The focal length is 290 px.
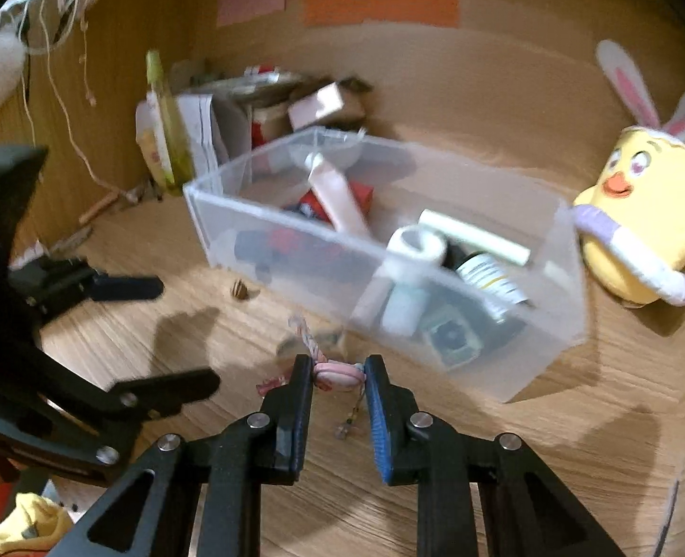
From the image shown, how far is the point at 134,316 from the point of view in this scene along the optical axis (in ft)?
0.653

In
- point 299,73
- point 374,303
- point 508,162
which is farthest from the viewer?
point 299,73

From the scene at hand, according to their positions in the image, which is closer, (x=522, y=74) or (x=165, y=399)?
(x=165, y=399)

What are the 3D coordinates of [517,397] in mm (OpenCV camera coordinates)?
(108, 72, 146)

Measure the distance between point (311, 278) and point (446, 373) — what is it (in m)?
0.098

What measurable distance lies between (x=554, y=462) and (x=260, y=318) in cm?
21.5

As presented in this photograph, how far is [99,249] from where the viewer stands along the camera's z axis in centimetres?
28.2

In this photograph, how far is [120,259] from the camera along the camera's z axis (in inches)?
10.23

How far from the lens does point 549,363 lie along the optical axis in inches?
4.29

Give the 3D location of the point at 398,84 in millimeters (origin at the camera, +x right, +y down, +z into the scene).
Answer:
(72, -249, 312)

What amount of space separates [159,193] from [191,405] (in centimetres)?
35.2

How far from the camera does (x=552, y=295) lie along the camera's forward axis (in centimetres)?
15.4

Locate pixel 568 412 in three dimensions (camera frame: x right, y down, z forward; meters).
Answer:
(0.147, 0.084, 0.132)

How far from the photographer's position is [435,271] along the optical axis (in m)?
0.119

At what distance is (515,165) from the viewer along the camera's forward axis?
302 mm

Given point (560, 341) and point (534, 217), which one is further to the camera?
point (534, 217)

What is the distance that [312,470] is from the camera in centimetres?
12.3

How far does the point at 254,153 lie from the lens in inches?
9.09

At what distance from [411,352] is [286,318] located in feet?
0.287

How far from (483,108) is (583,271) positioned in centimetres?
21.8

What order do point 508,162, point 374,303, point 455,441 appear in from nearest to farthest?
point 455,441, point 374,303, point 508,162

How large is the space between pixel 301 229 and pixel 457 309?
85 millimetres

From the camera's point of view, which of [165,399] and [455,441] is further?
[165,399]
